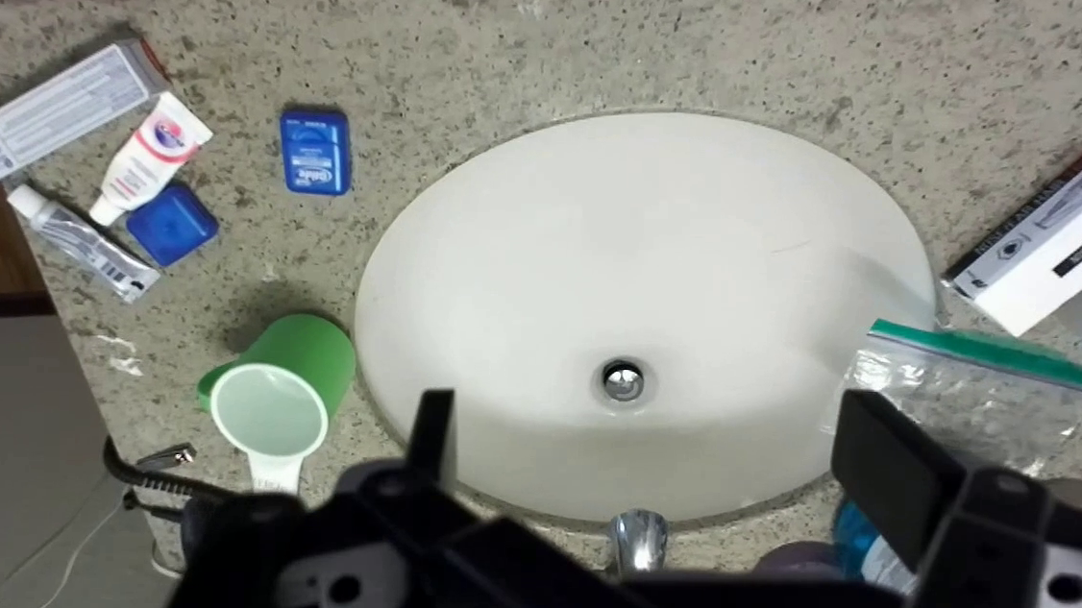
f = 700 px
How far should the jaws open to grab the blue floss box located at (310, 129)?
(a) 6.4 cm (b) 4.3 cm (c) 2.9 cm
b

